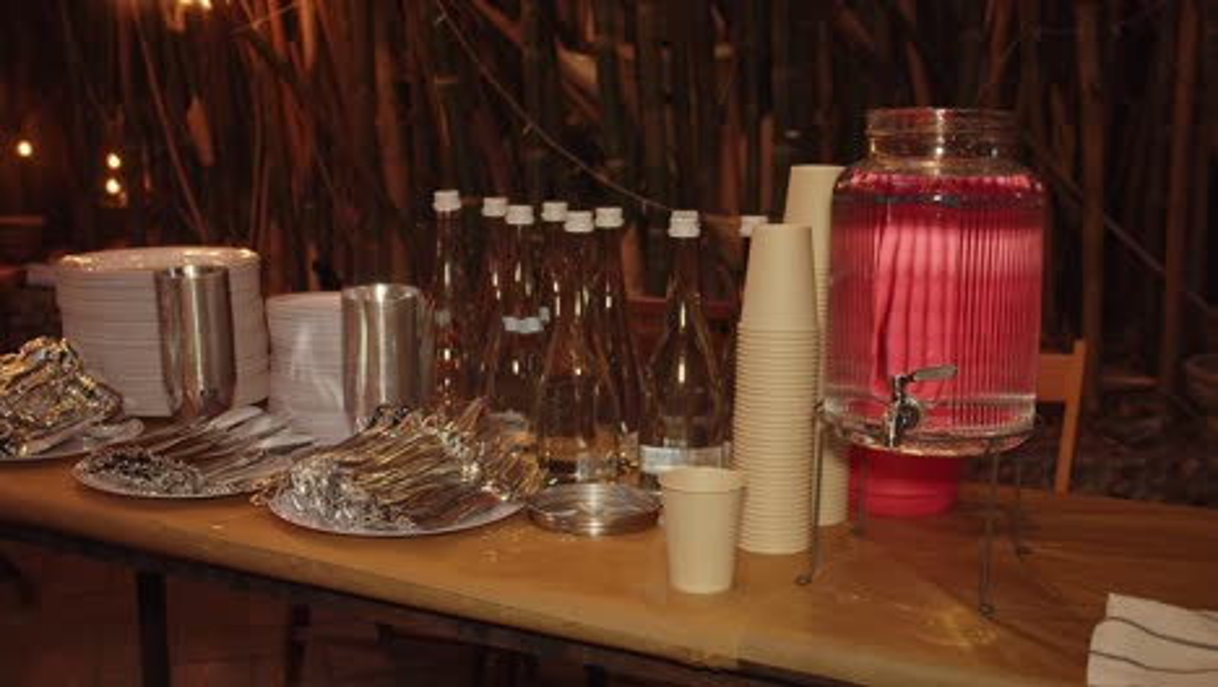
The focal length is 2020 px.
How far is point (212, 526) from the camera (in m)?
1.808
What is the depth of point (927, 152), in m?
1.708
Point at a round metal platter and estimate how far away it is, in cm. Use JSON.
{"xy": [594, 508], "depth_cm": 183.1}
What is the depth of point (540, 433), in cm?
194.9
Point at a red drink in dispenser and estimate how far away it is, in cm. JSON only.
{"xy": [935, 287], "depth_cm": 164.1}
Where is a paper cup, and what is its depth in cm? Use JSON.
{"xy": [701, 526], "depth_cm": 162.6}
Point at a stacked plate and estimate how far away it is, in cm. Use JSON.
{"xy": [134, 329], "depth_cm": 211.4}
